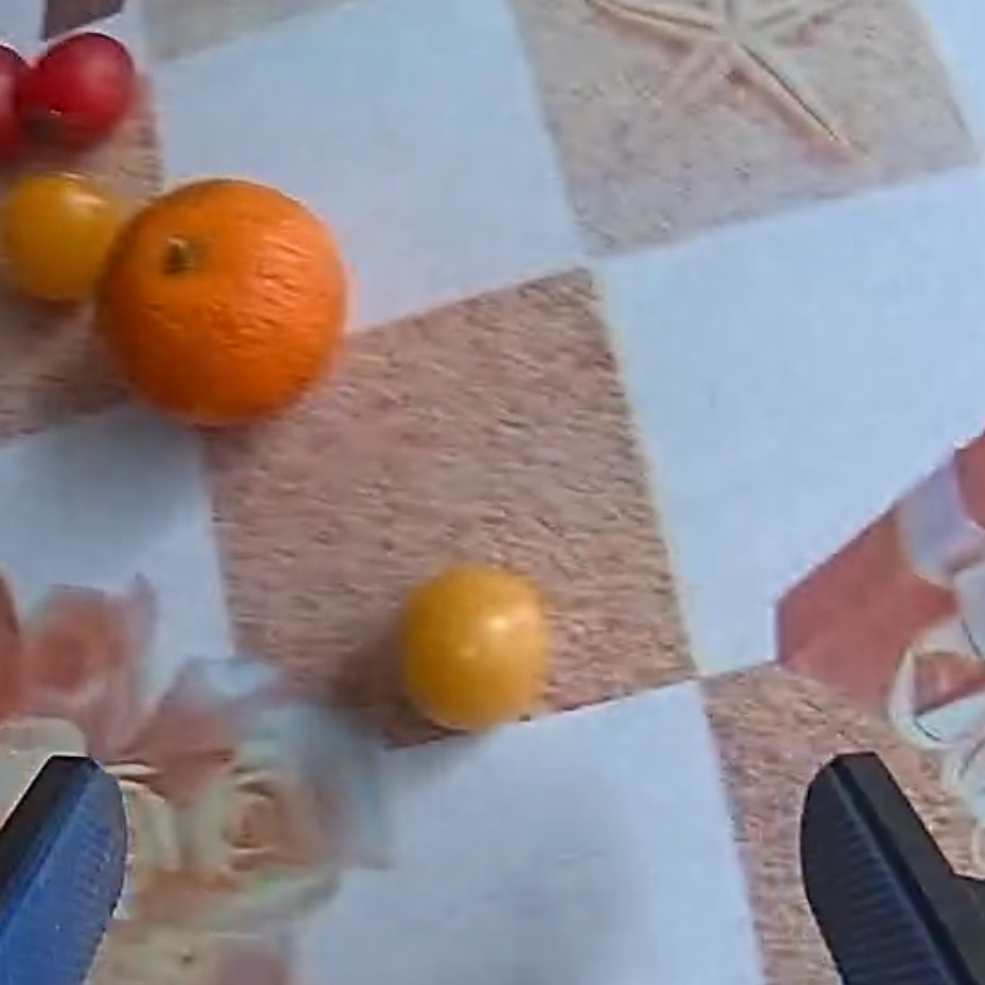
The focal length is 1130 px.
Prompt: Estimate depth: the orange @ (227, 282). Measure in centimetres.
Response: 14.7 centimetres

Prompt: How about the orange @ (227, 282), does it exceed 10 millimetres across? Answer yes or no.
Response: Yes

